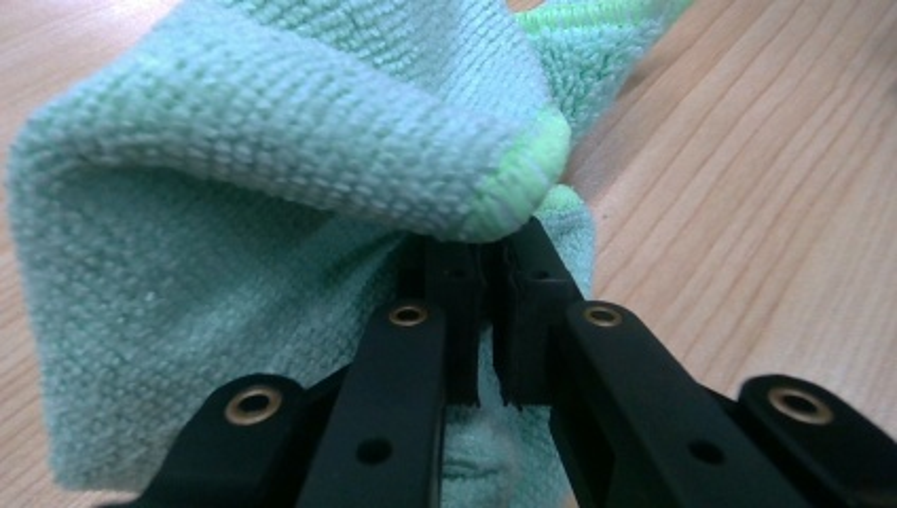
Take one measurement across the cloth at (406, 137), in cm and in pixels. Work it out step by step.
Real span ≈ 15.8 cm
Edge pixels: (28, 303), (666, 25)
Apparent span = √((666 - 28)² + (303 - 25)²) = 696 px
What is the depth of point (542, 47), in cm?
12.5
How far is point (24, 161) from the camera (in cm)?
6.0
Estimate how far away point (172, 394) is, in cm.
7.8
